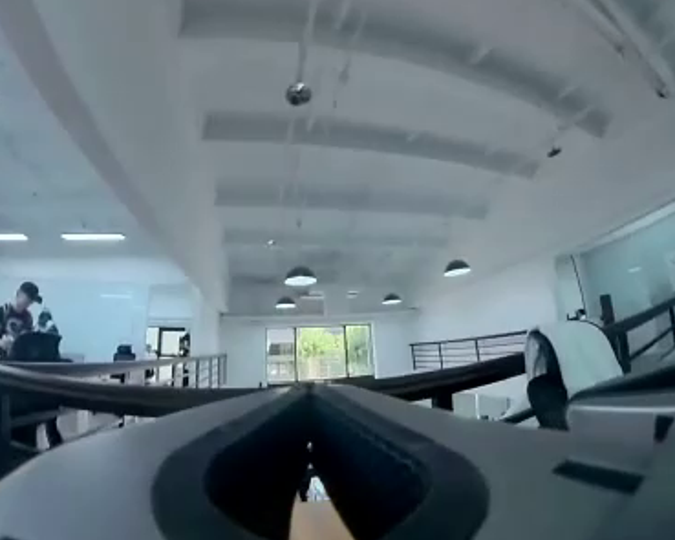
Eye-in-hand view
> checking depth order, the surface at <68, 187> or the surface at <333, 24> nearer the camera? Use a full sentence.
From the camera's viewpoint, the closer of the surface at <68, 187> and the surface at <333, 24> is the surface at <333, 24>.
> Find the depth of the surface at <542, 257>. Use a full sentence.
Measured from the camera, the surface at <542, 257> is 5.0 m away.
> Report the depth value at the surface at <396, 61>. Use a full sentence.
From the lens, the surface at <396, 61> is about 2.3 m away.
